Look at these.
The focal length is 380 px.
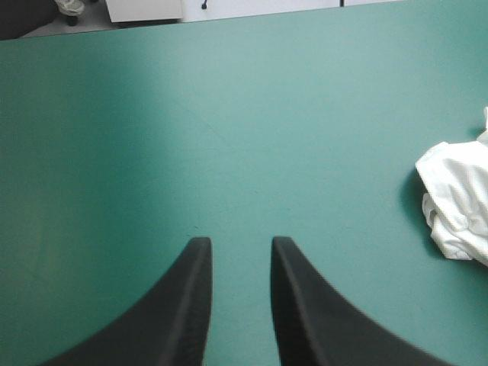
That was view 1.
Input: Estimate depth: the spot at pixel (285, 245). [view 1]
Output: Roughly 10.9 centimeters.
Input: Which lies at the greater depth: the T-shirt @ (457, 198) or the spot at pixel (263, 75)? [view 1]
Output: That's the spot at pixel (263, 75).
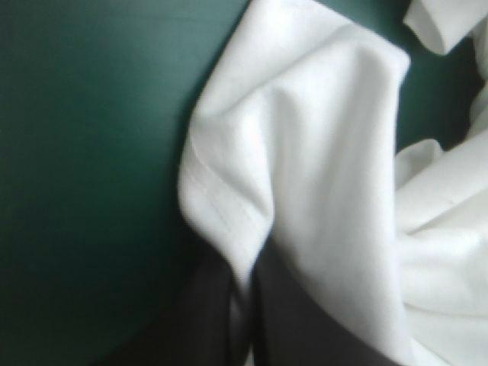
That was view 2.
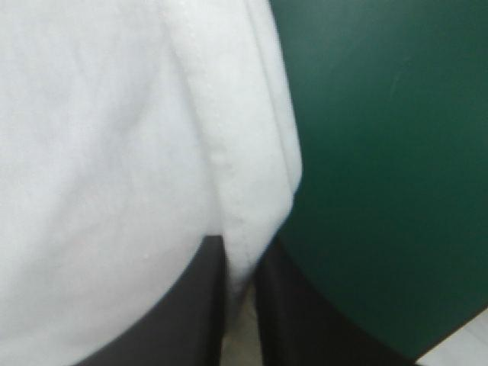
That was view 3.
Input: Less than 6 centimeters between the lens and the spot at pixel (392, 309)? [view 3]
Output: No.
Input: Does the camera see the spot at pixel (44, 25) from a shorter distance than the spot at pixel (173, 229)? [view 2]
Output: Yes.
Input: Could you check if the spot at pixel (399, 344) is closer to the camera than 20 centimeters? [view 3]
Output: Yes.
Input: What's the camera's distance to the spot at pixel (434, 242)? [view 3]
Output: It's 11.2 centimeters away.
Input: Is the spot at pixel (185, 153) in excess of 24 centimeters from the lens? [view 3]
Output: No.
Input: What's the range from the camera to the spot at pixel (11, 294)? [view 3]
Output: Approximately 11.2 centimeters.
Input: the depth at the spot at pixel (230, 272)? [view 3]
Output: 11.0 centimeters.
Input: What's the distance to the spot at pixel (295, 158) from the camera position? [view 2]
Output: Approximately 12.1 centimeters.
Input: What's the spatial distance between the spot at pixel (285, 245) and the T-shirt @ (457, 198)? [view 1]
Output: 40.2 centimeters or so.
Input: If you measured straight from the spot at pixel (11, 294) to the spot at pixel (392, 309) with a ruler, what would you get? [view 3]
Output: Approximately 11.7 centimeters.
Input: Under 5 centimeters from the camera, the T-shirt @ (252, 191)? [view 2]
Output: No.
